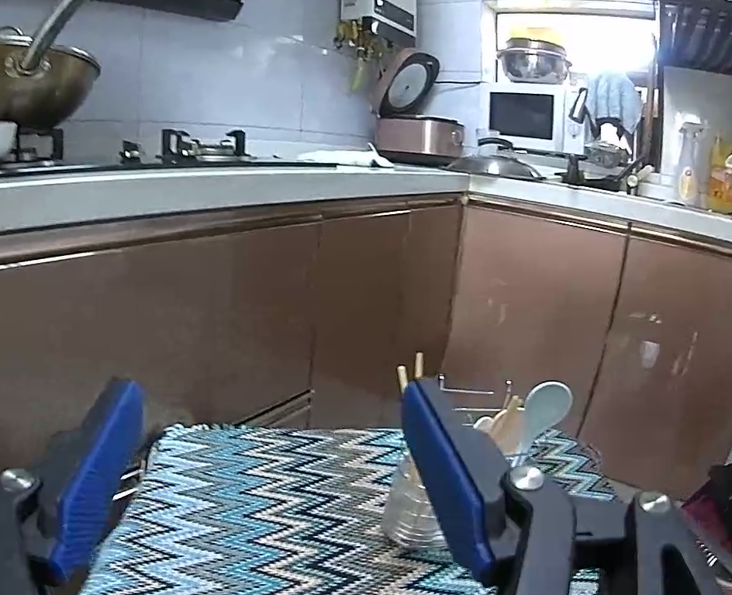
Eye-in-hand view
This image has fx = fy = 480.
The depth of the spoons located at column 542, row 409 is 43.9 centimeters.
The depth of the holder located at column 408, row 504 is 43.4 centimeters.
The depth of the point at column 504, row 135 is 164.2 centimeters.
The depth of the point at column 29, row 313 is 39.4 centimeters.
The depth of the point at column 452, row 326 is 134.1 centimeters.
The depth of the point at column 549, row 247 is 114.0 centimeters.
